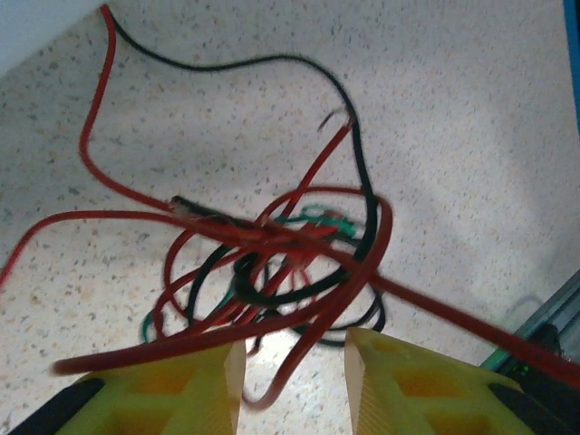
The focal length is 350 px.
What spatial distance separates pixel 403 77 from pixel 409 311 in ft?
0.626

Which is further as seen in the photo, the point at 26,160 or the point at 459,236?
the point at 459,236

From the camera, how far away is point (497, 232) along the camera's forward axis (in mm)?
360

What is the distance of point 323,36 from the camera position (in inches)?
9.52

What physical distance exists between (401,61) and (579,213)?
0.370 metres

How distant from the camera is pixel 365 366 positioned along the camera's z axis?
7.0cm

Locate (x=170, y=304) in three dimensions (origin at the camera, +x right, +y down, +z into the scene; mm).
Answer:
(-64, 47, 188)

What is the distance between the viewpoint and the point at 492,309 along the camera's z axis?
0.356m

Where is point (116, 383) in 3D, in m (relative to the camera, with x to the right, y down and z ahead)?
(-0.031, 0.030, 0.063)

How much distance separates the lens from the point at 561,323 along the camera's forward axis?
1.446ft

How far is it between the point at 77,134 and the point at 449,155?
11.38 inches

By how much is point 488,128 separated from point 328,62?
0.669 ft

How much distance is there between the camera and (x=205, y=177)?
0.199 meters

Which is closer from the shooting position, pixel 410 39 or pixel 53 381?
pixel 53 381

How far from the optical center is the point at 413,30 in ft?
0.957

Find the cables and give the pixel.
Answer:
(273, 246)

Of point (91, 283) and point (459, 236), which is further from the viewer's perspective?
point (459, 236)

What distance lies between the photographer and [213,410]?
6.2cm
